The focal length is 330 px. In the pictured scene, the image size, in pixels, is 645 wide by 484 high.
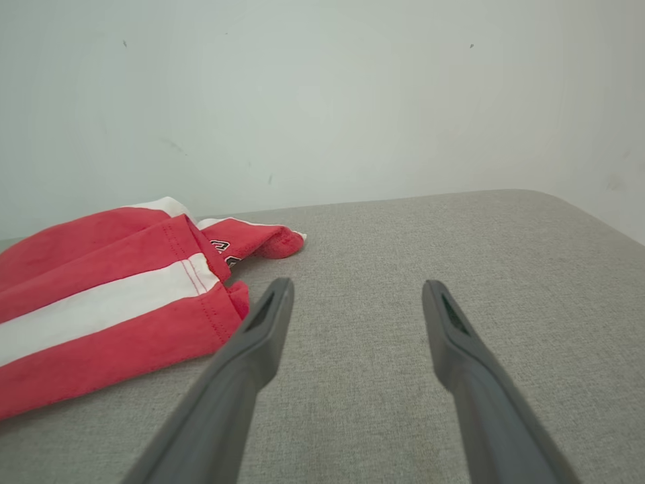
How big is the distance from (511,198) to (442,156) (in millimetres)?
203

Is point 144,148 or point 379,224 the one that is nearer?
point 379,224

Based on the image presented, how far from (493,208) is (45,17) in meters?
0.716

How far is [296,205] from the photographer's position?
658mm

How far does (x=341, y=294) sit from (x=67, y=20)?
2.004 ft

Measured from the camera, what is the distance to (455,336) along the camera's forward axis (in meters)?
0.080

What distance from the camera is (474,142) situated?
589 millimetres

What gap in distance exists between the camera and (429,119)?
573 millimetres

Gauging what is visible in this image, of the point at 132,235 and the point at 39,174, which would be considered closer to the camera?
the point at 132,235

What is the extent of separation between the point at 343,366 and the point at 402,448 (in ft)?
0.191

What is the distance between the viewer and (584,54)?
512 mm

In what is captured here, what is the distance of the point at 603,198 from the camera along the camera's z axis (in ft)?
2.119

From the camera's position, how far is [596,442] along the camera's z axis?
0.152 m

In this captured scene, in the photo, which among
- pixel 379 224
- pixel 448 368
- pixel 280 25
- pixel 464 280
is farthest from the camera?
pixel 280 25

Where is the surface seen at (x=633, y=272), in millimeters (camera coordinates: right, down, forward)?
(281, 28, 264)

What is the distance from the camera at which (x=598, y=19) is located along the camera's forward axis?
1.592ft

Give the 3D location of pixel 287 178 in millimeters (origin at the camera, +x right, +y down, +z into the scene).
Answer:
(-64, -119, 634)

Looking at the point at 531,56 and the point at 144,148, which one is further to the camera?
the point at 144,148

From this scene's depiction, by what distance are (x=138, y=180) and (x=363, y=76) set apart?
444 mm

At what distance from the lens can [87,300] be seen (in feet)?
0.770

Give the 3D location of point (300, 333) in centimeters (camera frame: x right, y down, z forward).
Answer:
(-1.5, 6.4, 23.4)

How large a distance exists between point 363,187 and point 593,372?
1.635ft

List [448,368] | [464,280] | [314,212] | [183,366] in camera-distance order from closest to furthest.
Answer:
[448,368]
[183,366]
[464,280]
[314,212]
